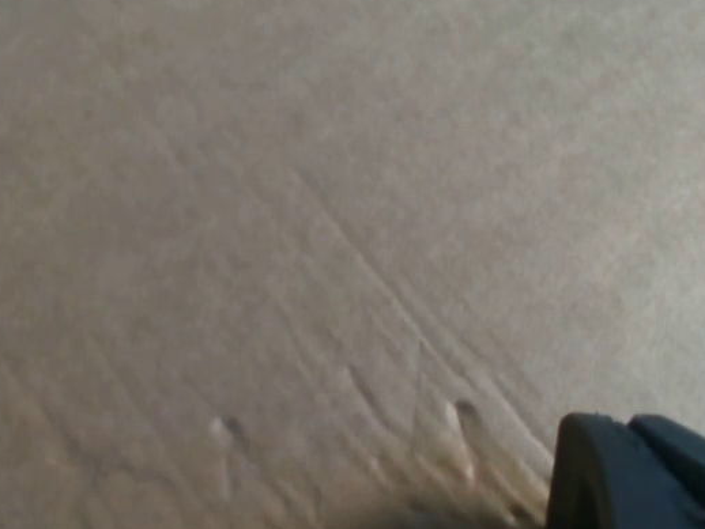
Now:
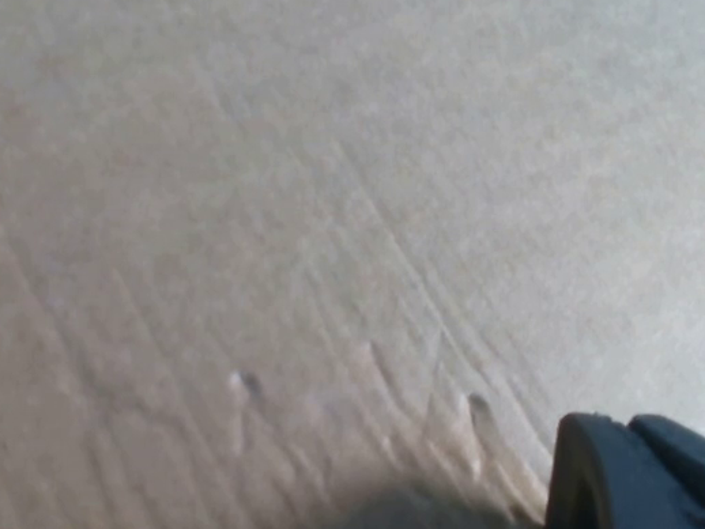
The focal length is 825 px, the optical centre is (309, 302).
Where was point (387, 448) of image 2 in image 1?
[376, 468]
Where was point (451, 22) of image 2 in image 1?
[400, 27]
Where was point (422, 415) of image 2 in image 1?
[408, 430]
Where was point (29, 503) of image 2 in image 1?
out of view
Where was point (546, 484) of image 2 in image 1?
[545, 481]
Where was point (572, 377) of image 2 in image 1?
[562, 365]
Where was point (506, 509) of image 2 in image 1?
[505, 510]
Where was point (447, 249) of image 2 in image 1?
[418, 259]
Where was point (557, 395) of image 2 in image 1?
[547, 387]
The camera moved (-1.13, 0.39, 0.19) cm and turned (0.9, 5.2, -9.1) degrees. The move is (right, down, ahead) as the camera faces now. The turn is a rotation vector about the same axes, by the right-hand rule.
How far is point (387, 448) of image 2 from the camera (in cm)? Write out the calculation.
In image 1: (376, 468)
Lens distortion: small
Corrected for the turn = (376, 468) rotated by (-0.9, -5.2, 9.1) degrees = (273, 484)
Disparity in x = 273 - 387 = -114 px
Pixels from centre = 273 - 309 = -36 px
Depth = (focal length × move right - pixels from centre × move ahead) / disparity = (825 × (-1.13) - (-36) × 0.19) / (-114) = (-932.25 - (-6.84)) / (-114) = -925.41 / (-114) = 8.1 cm
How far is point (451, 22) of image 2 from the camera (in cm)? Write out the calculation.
In image 1: (400, 27)
Lens distortion: small
Corrected for the turn = (400, 27) rotated by (-0.9, -5.2, 9.1) degrees = (365, 55)
Disparity in x = 365 - 451 = -86 px
Pixels from centre = 365 - 309 = 56 px
Depth = (focal length × move right - pixels from centre × move ahead) / disparity = (825 × (-1.13) - 56 × 0.19) / (-86) = (-932.25 - 10.64) / (-86) = -942.89 / (-86) = 11.0 cm
